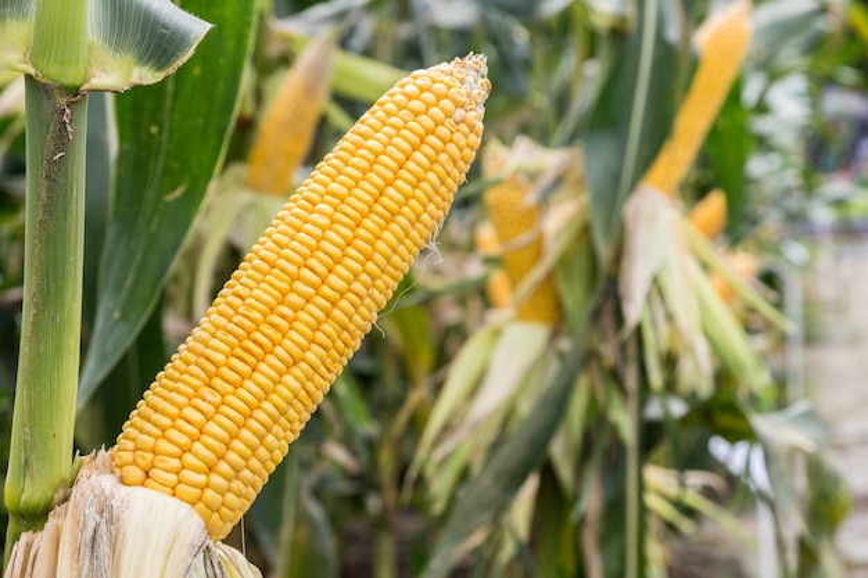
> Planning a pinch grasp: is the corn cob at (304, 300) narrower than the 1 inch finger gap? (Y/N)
N.
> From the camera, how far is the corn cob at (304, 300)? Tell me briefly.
About 18.9 inches from the camera.
